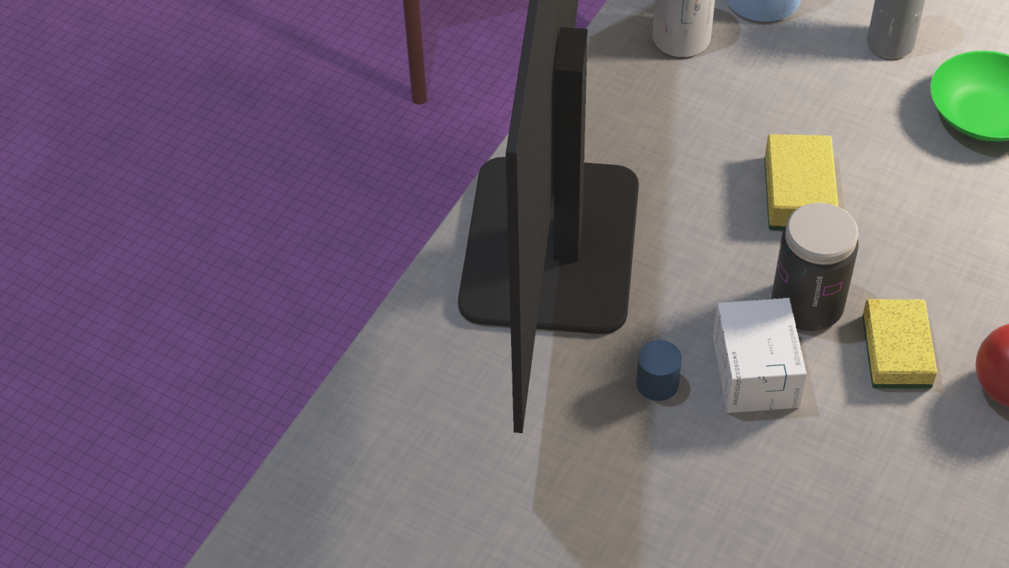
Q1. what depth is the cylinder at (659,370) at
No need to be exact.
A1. The cylinder at (659,370) sits about 1.6 m away.

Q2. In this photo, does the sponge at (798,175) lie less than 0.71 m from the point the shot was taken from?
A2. No.

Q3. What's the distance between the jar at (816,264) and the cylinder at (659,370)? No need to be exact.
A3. Estimated: 0.2 m.

